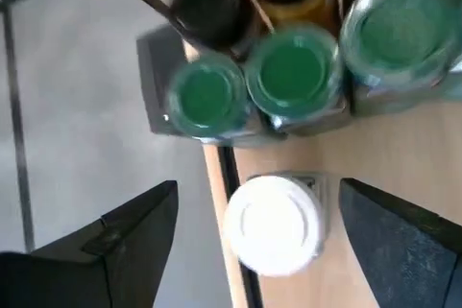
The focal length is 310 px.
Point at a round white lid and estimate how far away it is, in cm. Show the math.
Location: (274, 224)
Opposite edges: (223, 224), (328, 224)
Apparent span = 328 − 223 = 105 px
True span ≈ 4.9 cm
Distance = focal length × true span / apparent span = 310 × 4.9 / 105 = 14.5 cm
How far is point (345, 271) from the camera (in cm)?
22.5
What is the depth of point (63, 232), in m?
1.47
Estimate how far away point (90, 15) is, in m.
1.50
